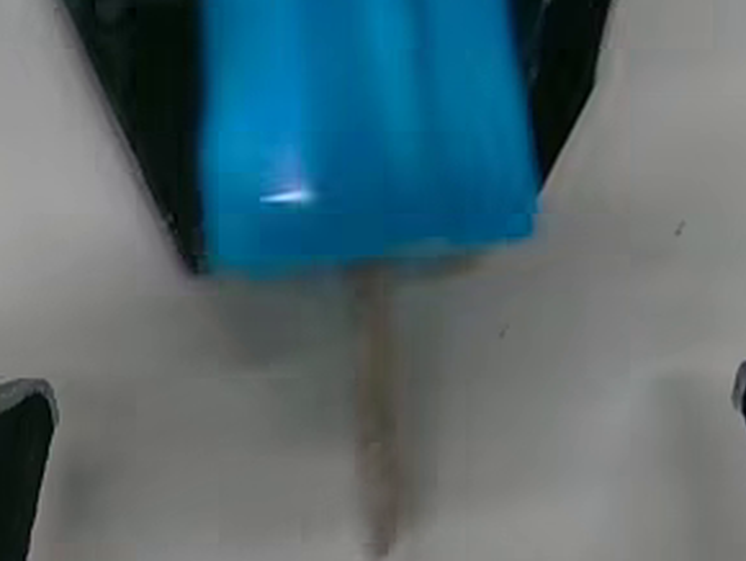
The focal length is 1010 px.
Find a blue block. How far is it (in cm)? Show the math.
Position in the image: (366, 111)
Opposite edges: (206, 106), (517, 69)
Apparent size = sqrt((517 - 206)^2 + (106 - 69)^2) = 313 px
True size ≈ 2.9 cm
Depth = focal length * true size / apparent size = 1010 * 2.9 / 313 = 9.4 cm
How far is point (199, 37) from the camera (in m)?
0.091
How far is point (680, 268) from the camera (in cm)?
11.6
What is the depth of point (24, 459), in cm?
9.5
